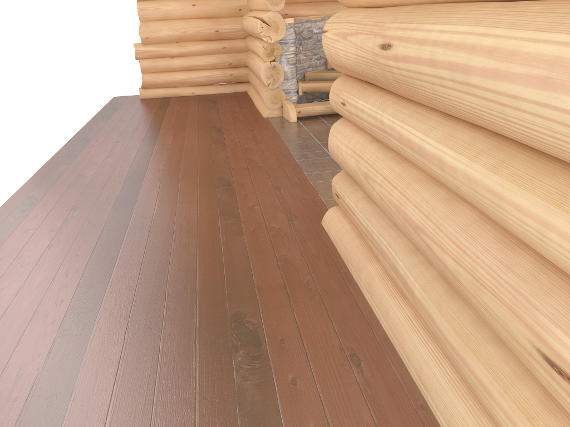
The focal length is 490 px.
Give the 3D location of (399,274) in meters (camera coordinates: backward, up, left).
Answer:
(-2.61, -0.33, -0.61)

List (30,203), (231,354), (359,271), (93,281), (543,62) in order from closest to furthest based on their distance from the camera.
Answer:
1. (543,62)
2. (231,354)
3. (359,271)
4. (93,281)
5. (30,203)

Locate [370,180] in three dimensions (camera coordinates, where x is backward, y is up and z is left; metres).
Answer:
(-2.81, 0.19, -0.49)

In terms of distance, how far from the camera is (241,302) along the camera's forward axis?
3.02m

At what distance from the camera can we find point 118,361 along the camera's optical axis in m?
2.56

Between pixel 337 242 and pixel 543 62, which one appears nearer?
pixel 543 62

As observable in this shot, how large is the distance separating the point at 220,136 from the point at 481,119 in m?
5.70

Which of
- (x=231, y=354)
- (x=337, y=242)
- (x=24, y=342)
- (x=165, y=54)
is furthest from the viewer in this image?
(x=165, y=54)

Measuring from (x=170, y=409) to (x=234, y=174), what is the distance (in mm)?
3422

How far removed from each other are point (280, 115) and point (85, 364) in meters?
6.23

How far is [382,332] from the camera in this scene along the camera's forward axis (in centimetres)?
267

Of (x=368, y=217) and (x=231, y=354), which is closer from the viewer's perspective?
(x=231, y=354)

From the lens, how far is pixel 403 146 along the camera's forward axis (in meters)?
2.37

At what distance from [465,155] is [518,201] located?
1.25 feet

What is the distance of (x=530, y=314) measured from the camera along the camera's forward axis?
4.83 ft

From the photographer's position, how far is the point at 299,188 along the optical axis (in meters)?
4.88

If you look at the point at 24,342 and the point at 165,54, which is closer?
the point at 24,342

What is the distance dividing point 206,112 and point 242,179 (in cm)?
404

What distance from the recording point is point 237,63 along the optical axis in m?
10.7

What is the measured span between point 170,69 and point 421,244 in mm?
9506

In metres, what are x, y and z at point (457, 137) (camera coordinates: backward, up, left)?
(-1.95, 0.30, -0.68)

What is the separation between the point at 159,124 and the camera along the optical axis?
8.11 meters

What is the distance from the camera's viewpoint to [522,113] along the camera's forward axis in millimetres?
1402
